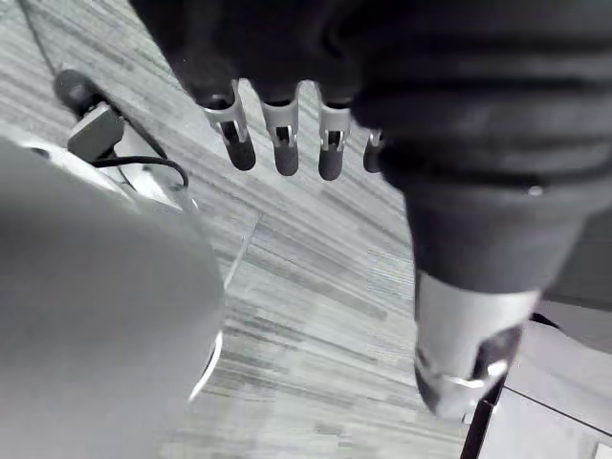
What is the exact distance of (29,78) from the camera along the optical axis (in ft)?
1.434

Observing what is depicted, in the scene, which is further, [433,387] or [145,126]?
[145,126]

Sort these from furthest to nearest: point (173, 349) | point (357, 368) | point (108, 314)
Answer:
point (357, 368), point (173, 349), point (108, 314)

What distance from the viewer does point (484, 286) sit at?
6.1cm

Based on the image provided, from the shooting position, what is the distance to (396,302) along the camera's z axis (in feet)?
2.418

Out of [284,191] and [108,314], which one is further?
[284,191]

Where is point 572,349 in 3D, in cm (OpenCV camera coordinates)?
(78.7, 33.6, 86.8)

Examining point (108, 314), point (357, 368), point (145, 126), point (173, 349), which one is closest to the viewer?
point (108, 314)

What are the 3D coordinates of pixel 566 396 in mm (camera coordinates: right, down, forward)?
(723, 448, 811)

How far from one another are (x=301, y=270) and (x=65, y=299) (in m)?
0.550

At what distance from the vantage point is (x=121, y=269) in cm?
12.4

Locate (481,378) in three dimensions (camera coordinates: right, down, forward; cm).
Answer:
(4.4, 3.6, 7.5)

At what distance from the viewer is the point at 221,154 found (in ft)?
1.827

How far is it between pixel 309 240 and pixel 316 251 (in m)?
0.030

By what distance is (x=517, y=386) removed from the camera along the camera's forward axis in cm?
86.6

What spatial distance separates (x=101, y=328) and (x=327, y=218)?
0.571 metres

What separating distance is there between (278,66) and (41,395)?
0.347 feet

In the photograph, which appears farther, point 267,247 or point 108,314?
point 267,247

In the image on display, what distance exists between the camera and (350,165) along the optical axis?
68.0cm

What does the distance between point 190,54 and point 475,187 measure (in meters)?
0.064

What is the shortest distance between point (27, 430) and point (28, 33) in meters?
0.629

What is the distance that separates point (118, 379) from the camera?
11.1 centimetres

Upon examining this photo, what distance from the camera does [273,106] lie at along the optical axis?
12.2 cm
